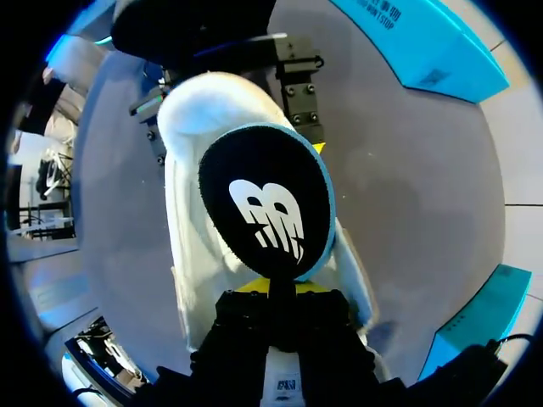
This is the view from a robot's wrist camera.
I'd like the distance from the camera to the surface at <405, 125>. (Unit: centimetres)

16.6 centimeters from the camera.

Along the viewing direction, how far away is the surface at <398, 200> in centimetres?

Roughly 16.8 centimeters.

What's the camera depth reading for the surface at <338, 176> in centimetres?

16.7 centimeters, roughly.

distance from camera to the surface at <422, 190> in centimetres?

I'd estimate 16.8 centimeters.

Let me know the depth of the surface at <152, 120>. (Unit: centimetres)

8.6 centimeters.

Measure the surface at <405, 125> to the surface at <398, 200>, straight line. (Unit: centimetres)

Close to 9.7 centimeters.

Estimate how far from the lens the surface at <321, 133> is. (Unit: centimetres)

That's 11.1 centimeters.

